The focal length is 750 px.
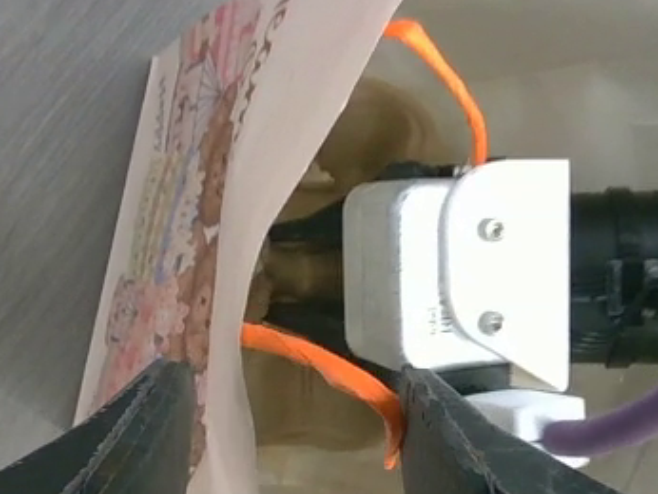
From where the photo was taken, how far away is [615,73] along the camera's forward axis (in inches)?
10.93

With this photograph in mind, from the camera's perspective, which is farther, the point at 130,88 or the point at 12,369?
the point at 130,88

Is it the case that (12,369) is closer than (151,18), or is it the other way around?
(12,369)

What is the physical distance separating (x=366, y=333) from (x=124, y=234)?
250 mm

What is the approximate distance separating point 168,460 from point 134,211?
284mm

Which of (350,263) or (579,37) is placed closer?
(350,263)

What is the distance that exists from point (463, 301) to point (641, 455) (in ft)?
0.50

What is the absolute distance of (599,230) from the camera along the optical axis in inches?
8.96

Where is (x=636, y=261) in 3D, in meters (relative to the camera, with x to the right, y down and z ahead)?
(0.090, 0.004, 0.222)

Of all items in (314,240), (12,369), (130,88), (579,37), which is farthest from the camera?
(130,88)

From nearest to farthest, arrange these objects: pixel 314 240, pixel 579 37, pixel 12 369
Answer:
pixel 579 37
pixel 314 240
pixel 12 369

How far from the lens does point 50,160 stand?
1.264ft

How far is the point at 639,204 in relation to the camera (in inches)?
9.08

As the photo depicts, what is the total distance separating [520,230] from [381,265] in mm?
31

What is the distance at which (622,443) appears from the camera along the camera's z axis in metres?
0.13

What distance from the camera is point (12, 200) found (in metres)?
0.38

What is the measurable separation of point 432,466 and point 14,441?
327 millimetres

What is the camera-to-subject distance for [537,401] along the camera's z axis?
153mm

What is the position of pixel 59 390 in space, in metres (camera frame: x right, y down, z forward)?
(-0.141, 0.075, 0.384)

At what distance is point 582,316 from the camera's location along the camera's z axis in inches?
8.95

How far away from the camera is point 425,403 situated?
0.12 meters

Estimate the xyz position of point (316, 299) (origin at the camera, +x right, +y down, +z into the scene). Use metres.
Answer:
(-0.005, 0.021, 0.302)

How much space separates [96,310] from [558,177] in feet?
0.95
